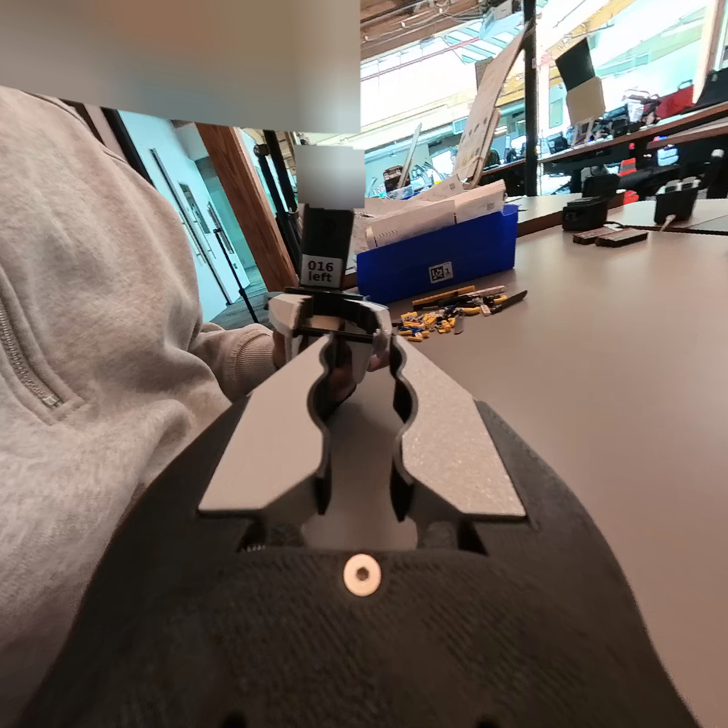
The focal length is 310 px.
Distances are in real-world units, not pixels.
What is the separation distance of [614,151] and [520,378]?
8.620 feet

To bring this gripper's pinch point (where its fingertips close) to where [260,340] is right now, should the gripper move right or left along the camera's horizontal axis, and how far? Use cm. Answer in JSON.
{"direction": "left", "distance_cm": 11.7}

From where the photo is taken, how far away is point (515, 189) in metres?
3.970

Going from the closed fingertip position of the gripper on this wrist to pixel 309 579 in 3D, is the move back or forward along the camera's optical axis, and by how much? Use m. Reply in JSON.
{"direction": "back", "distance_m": 0.104}

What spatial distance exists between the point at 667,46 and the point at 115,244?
24.112ft

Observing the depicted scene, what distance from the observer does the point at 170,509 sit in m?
0.063

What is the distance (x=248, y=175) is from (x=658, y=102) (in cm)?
254.2

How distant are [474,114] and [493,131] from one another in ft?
0.911

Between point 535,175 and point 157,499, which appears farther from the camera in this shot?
point 535,175

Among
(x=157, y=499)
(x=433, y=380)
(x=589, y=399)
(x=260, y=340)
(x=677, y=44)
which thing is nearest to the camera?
(x=157, y=499)

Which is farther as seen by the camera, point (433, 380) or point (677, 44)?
point (677, 44)

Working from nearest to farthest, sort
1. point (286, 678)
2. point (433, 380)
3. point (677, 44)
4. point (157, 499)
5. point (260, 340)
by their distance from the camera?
1. point (286, 678)
2. point (157, 499)
3. point (433, 380)
4. point (260, 340)
5. point (677, 44)

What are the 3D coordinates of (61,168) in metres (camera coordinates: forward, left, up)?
(0.199, 0.197, 0.127)

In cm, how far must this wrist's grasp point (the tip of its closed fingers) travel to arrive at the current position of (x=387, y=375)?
20.1

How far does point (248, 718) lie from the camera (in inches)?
1.46

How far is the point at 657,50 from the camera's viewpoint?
4.297m

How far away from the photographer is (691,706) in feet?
0.338

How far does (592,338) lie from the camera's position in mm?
300

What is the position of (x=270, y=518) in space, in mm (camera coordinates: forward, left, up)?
(63, 19, -32)

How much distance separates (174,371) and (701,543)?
34.2 cm

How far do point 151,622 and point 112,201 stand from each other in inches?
11.37

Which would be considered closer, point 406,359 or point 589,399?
point 406,359

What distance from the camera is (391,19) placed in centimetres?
465.6

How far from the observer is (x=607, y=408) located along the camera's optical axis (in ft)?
0.725

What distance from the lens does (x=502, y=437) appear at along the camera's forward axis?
80 mm

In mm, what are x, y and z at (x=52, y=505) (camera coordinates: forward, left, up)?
(118, 120, -55)

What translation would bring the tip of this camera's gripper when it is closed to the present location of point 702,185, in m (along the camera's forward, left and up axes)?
(0.351, -0.559, 0.280)
